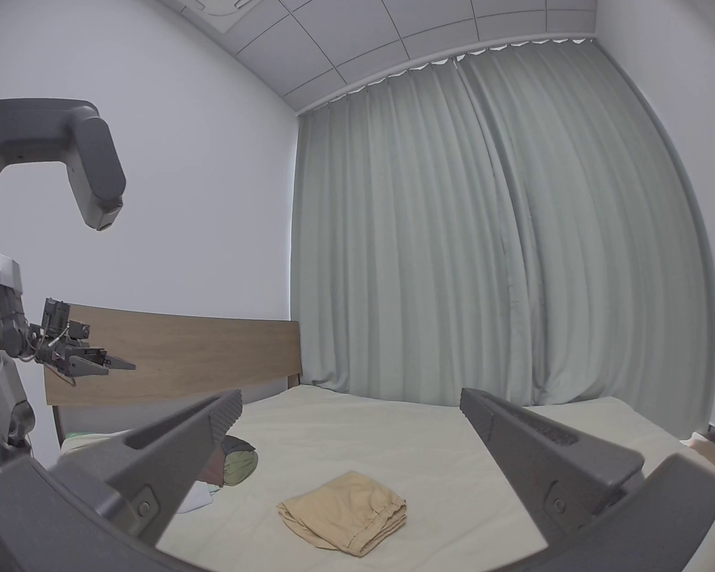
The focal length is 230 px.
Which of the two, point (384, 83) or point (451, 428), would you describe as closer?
point (451, 428)

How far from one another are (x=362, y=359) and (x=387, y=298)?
43.5 centimetres

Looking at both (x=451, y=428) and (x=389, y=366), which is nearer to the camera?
(x=451, y=428)

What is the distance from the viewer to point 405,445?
0.813 m

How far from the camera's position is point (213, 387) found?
106.5cm

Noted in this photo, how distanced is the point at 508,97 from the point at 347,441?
7.099 ft

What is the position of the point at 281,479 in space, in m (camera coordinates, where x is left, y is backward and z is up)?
(0.222, -0.577, -0.586)

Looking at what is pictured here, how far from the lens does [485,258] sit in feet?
4.028

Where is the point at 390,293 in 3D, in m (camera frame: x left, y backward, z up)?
(-0.206, -1.453, -0.044)

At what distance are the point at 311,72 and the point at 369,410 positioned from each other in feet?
8.533

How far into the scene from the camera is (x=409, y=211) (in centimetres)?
142.5

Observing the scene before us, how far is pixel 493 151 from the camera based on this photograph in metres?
1.176

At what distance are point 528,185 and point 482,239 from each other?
413 mm

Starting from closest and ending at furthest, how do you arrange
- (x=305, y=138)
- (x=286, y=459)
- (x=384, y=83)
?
(x=286, y=459)
(x=384, y=83)
(x=305, y=138)

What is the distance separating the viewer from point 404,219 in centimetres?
145.0

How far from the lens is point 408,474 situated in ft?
2.010

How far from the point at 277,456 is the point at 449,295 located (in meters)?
1.111

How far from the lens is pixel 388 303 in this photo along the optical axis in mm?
1447

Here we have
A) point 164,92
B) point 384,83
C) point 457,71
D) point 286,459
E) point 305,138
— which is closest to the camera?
point 286,459

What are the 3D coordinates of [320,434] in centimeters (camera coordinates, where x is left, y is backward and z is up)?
(15.4, -90.2, -62.9)

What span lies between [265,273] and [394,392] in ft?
3.818

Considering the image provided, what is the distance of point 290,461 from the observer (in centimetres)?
68.1

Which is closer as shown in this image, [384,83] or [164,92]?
[164,92]
